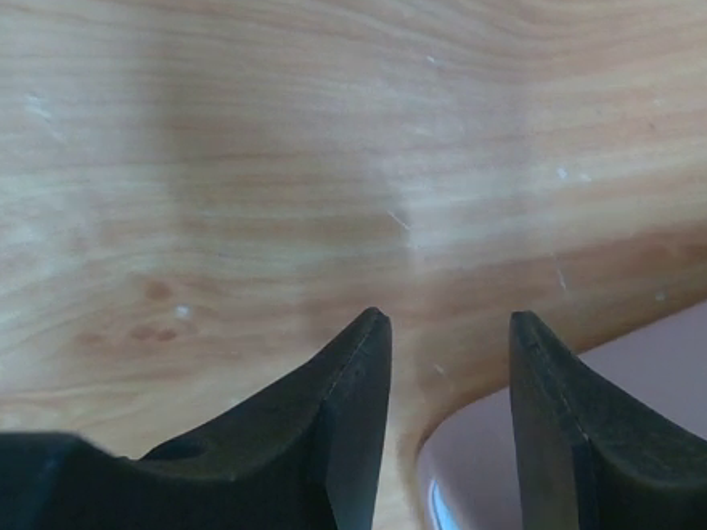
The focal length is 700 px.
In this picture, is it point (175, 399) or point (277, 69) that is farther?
point (175, 399)

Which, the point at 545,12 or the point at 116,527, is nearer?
the point at 116,527

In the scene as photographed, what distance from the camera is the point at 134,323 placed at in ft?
0.56

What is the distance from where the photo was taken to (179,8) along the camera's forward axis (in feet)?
0.50

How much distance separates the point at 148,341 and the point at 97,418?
0.075ft

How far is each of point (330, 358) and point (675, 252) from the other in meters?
0.14

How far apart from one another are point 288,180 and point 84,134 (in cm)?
4.5

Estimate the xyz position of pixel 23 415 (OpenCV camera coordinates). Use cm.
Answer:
(-7.5, 3.4, 17.3)

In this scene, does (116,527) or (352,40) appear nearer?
(116,527)

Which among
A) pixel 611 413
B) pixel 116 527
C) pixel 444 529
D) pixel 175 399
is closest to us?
pixel 116 527

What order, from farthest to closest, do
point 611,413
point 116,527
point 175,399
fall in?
point 175,399 > point 611,413 > point 116,527

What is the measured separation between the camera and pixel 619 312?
205mm

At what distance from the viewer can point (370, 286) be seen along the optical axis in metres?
0.18

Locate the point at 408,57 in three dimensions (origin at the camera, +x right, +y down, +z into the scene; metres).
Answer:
(0.014, -0.051, 0.166)

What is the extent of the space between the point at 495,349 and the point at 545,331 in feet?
0.26

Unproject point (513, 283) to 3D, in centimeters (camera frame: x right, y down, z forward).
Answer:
(4.6, 0.5, 19.3)

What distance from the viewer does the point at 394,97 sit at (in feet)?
0.55

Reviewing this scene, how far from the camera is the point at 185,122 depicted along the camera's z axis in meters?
0.16

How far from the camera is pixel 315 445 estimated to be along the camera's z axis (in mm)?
78

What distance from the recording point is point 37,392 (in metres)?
0.17

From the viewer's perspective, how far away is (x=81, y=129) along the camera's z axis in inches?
6.14

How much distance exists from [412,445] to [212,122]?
0.347ft

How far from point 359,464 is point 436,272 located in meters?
0.09
